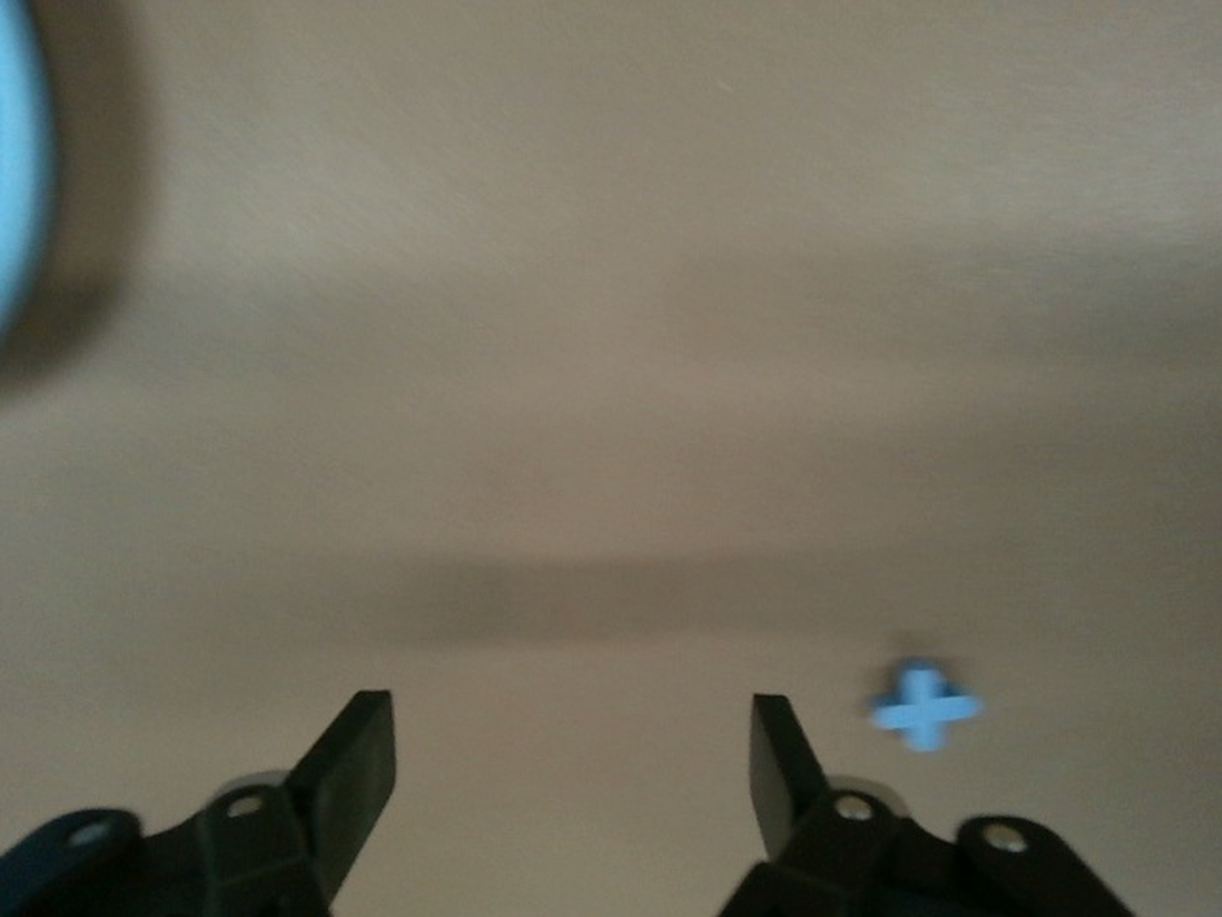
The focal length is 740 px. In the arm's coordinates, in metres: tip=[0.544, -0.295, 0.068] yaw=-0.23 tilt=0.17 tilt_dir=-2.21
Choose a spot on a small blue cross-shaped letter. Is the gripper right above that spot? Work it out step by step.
Small blue cross-shaped letter: pixel (925, 705)
Spot straight below the gripper: (600, 603)
Error right in the picture ≈ 0.102 m
Error up in the picture ≈ -0.031 m
Picture right, in the arm's axes = (cos(yaw), sin(yaw)) = (cos(-0.23), sin(-0.23)) = (0.974, -0.228)
Picture up, in the arm's axes = (-sin(yaw), cos(yaw)) = (0.228, 0.974)
Move = error right * picture right + error up * picture up = 0.102 * (0.974, -0.228) + (-0.031) * (0.228, 0.974) = (0.092, -0.053) m
Goal = tip + move = (0.544, -0.295) + (0.092, -0.053) = (0.636, -0.348) m
Length of the move = sqrt(0.092^2 + (-0.053)^2) = 0.106 m
Lined up (within 0.02 m)? 0.106 >= 0.02, so no
